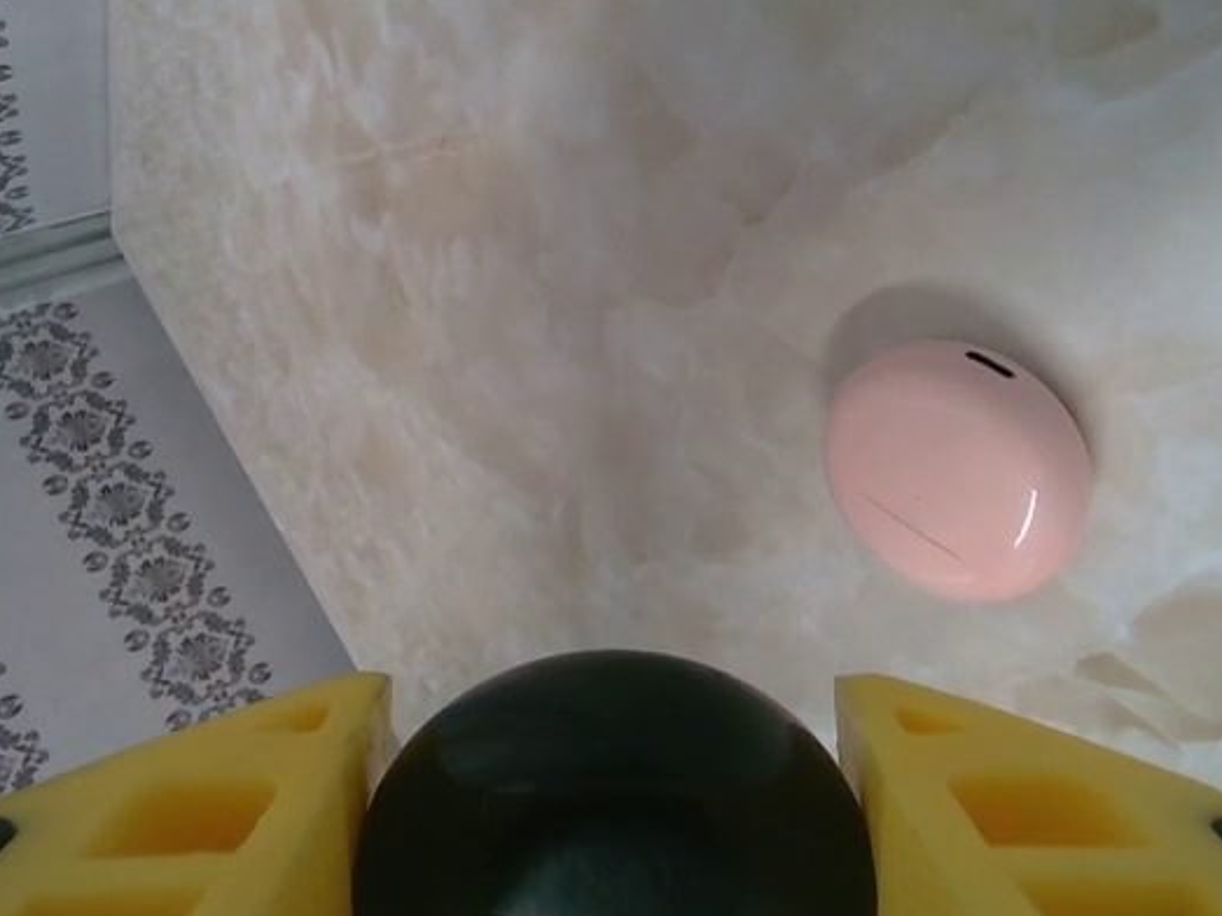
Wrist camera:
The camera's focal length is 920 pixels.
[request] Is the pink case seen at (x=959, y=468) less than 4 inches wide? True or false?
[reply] True
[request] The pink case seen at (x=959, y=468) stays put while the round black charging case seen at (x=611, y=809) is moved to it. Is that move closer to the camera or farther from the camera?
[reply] farther
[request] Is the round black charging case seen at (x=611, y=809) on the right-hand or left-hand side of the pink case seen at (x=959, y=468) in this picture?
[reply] left
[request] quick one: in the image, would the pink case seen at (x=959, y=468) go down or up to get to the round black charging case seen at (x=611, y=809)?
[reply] down
